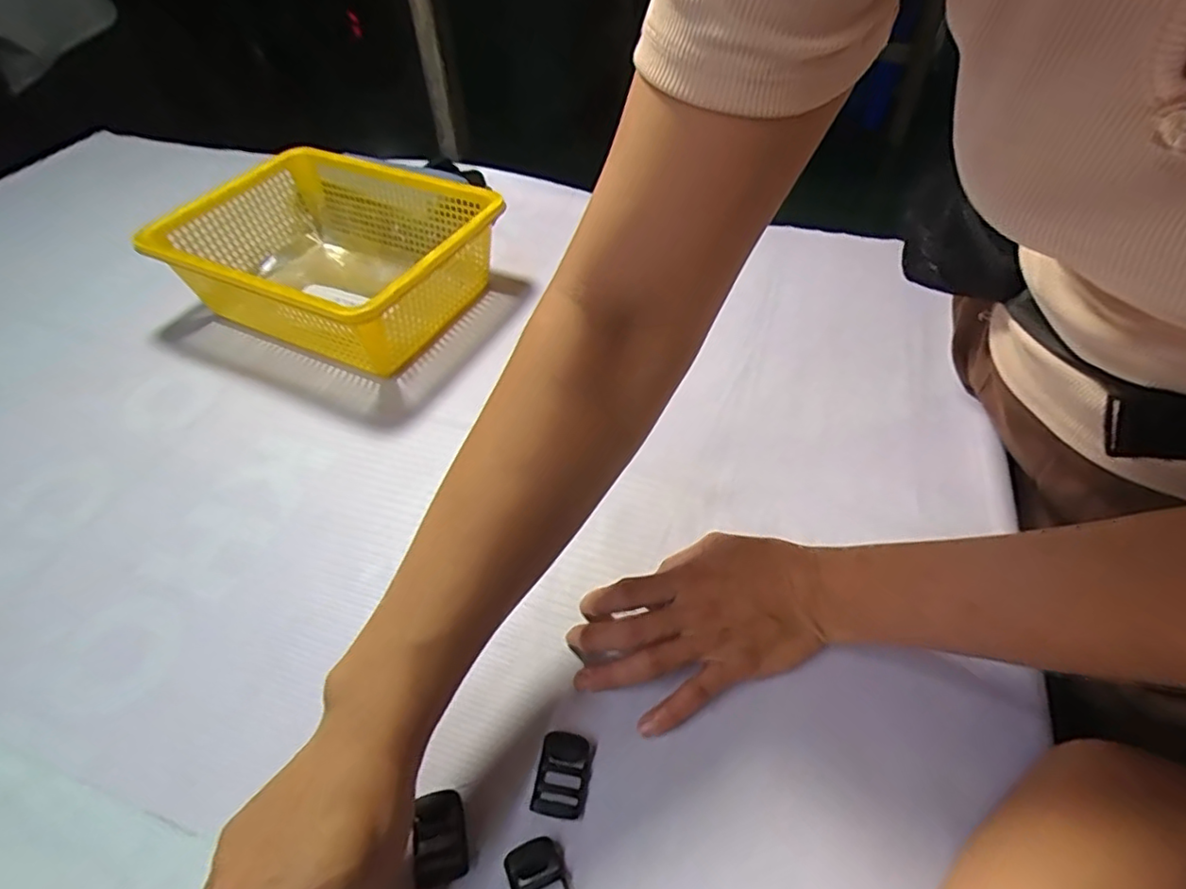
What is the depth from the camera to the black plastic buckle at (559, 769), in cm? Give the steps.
Opposite edges: (573, 732), (554, 818)
True size across the view ≈ 4.5 cm
Size in the image = √((573 - 554)² + (818 - 732)²) = 88 px
Focal length ≈ 610 px
Depth = focal length · true size / size in the image = 610 · 4.5 / 88 = 31.2 cm
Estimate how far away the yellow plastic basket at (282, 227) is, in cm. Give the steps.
Opposite edges: (147, 224), (472, 305)
True size across the view ≈ 31.6 cm
Size in the image = √((472 - 147)² + (305 - 224)²) = 335 px
Depth = focal length · true size / size in the image = 610 · 31.6 / 335 = 57.5 cm
